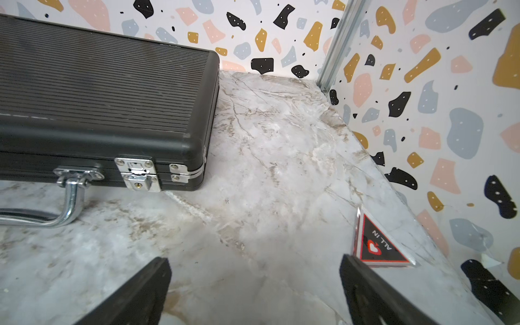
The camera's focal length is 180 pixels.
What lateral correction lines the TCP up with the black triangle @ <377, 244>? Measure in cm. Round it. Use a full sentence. The side-to-side move that centers the gripper on the black triangle @ <377, 244> is 12 cm to the right.
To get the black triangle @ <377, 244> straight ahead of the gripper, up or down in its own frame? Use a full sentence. In the tool frame, the vertical direction toward the black triangle @ <377, 244> is down.
